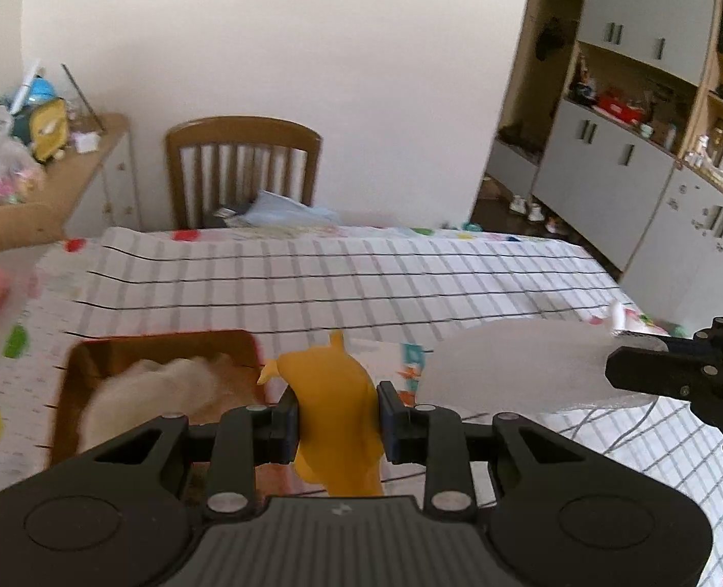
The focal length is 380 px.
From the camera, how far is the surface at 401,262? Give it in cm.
55.6cm, roughly.
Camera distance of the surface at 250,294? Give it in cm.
The camera is 45.2cm from the surface at 250,294.
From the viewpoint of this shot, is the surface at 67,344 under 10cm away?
No.
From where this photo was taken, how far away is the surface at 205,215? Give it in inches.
About 43.3in from the camera.
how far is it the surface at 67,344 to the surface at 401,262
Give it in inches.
~17.9in
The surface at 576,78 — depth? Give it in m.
Roughly 2.040m from the viewpoint.
